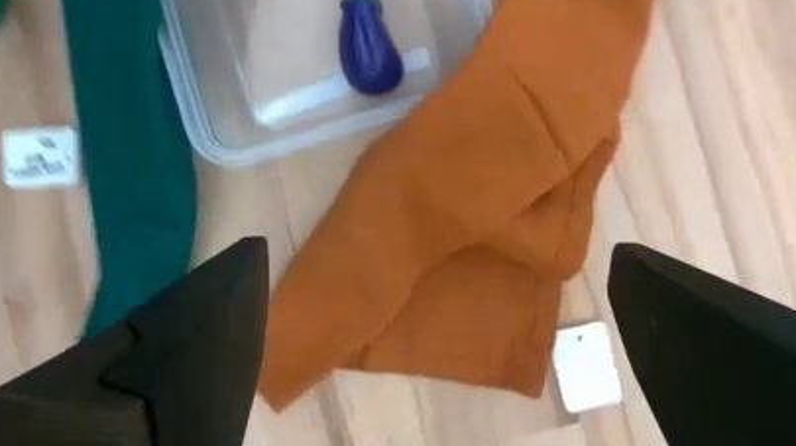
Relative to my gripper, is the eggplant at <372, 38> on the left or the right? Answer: left
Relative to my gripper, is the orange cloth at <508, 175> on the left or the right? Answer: right
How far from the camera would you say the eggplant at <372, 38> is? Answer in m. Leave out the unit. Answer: 0.367
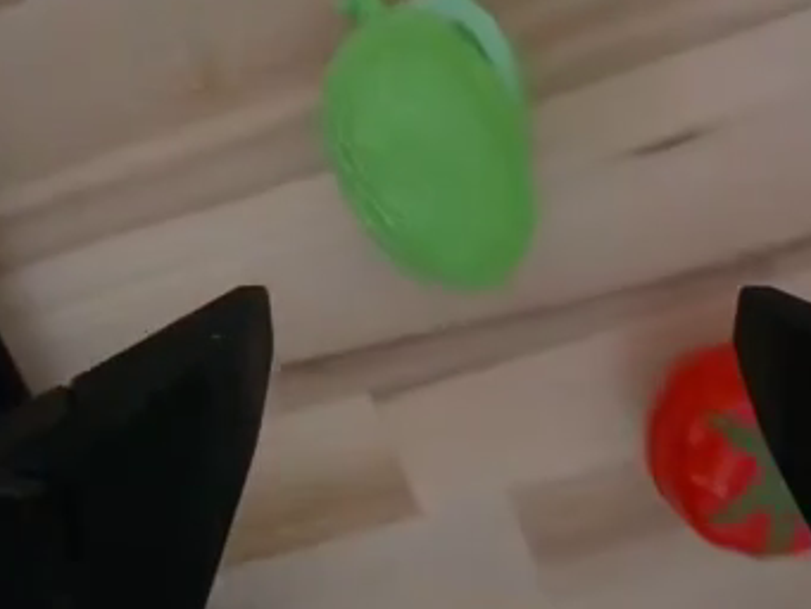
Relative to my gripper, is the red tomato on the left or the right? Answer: right
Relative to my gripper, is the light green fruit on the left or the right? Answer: left
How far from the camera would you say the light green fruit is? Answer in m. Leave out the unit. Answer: 0.177
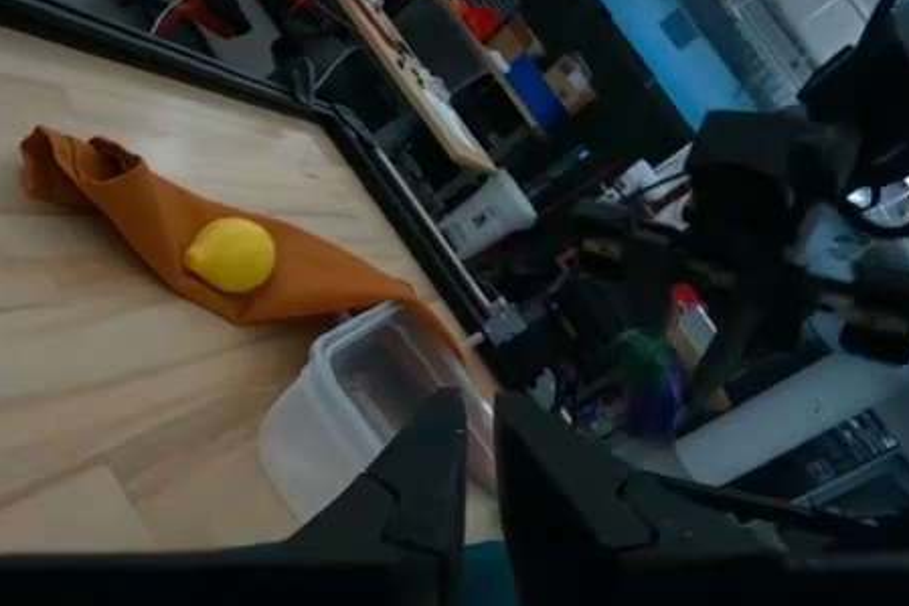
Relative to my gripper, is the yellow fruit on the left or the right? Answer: left
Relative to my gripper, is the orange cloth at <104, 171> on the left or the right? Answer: left
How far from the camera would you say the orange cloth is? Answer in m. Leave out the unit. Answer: 0.317
